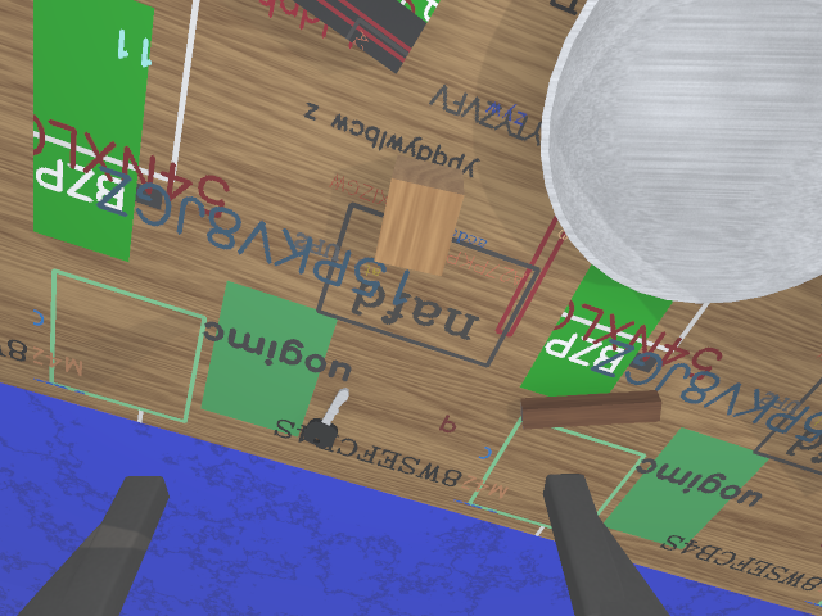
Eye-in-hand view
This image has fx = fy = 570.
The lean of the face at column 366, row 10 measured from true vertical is 55 degrees.
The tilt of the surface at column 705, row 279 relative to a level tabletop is 52 degrees.
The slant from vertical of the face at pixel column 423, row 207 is 90 degrees.
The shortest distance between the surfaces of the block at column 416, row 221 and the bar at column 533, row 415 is 103 millimeters.
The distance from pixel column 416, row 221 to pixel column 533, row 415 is 138 millimeters.
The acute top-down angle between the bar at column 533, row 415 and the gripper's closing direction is 8 degrees.
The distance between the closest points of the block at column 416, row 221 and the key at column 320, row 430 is 97 millimeters.
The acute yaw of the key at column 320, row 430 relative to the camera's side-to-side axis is 63 degrees.
